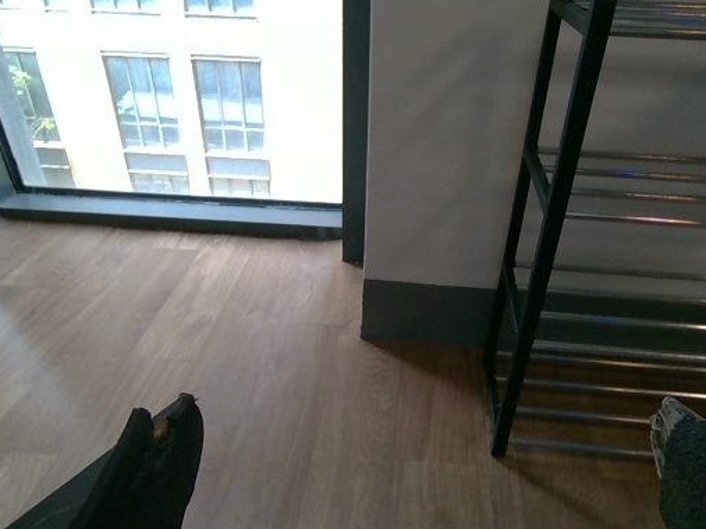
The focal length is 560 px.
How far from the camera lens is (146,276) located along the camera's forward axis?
1107mm

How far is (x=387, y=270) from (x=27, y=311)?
0.665 meters

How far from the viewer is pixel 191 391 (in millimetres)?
814

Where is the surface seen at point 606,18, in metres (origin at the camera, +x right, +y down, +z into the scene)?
(0.187, -0.181, 0.410)

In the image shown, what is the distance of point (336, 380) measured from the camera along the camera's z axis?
0.826m

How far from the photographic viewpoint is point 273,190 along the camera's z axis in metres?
1.397

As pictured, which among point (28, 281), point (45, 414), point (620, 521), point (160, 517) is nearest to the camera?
point (160, 517)

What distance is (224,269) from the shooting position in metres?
1.127

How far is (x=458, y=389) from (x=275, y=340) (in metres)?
0.309

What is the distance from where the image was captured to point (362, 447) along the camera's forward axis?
0.716 metres

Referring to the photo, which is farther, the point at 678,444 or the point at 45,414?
the point at 45,414

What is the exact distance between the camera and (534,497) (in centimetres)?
65.0

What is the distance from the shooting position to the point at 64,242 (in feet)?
4.081

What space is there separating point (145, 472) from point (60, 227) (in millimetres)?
1404

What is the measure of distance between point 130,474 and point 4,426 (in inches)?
33.67

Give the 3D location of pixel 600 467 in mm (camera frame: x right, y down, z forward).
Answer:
(318, 259, 683)

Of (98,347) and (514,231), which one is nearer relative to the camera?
(514,231)

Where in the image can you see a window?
[166,81]
